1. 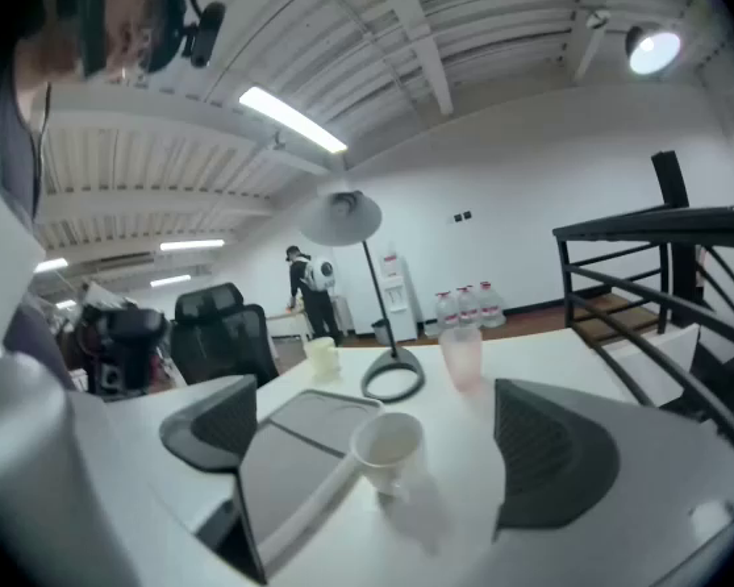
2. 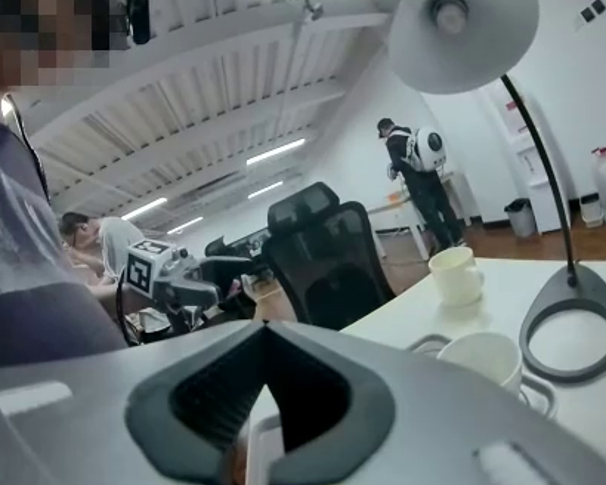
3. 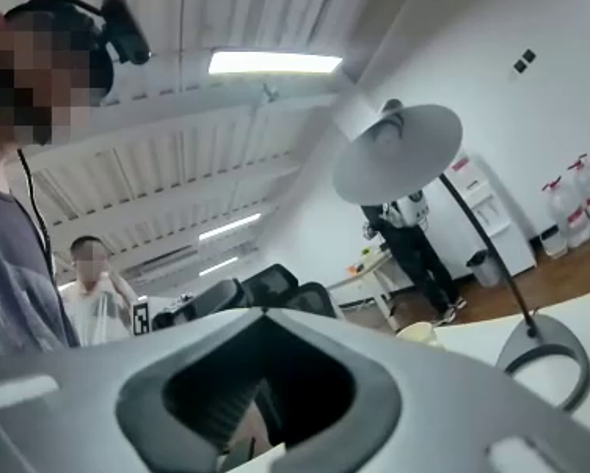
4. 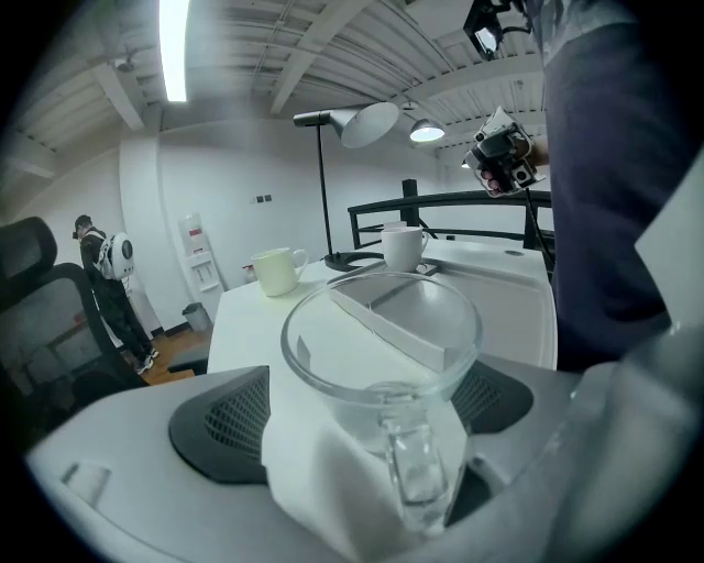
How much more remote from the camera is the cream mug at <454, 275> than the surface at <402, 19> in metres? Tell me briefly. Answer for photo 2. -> Depth difference is 0.26 m.
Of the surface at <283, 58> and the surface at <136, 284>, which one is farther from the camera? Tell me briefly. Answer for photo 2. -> The surface at <283, 58>, by depth.
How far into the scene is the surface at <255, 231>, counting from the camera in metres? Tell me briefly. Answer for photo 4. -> Estimated at 2.09 m.
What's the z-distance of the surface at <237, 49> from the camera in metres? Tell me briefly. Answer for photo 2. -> It's about 1.44 m away.
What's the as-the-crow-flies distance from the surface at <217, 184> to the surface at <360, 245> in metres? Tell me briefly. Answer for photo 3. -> That's roughly 2.32 m.
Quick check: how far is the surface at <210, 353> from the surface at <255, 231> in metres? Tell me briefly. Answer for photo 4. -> Approximately 2.39 m.
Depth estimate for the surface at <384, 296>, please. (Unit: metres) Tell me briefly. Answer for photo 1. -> Its depth is about 2.48 m.
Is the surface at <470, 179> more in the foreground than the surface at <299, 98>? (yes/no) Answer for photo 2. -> Yes
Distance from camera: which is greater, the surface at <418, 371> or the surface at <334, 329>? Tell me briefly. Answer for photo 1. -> The surface at <334, 329>, by depth.
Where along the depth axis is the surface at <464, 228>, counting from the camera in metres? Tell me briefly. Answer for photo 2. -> About 2.50 m from the camera.
